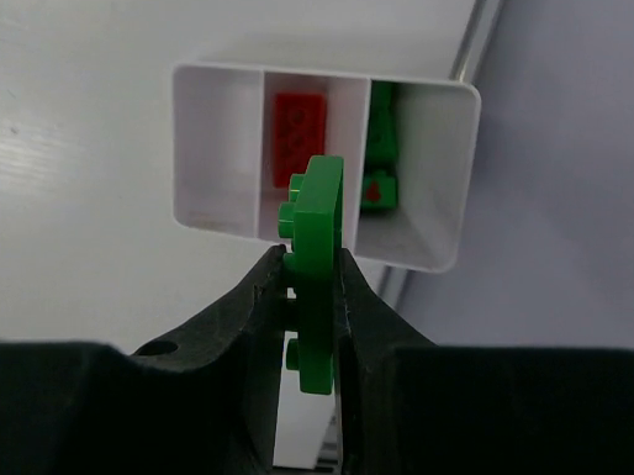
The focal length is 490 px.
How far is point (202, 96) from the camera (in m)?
0.33
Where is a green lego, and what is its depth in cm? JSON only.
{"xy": [379, 191], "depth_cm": 31.2}
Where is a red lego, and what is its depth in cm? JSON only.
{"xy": [299, 112], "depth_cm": 32.3}
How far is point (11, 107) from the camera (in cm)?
30.9
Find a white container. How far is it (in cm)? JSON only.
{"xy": [225, 193], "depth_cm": 34.2}
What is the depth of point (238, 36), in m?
0.32
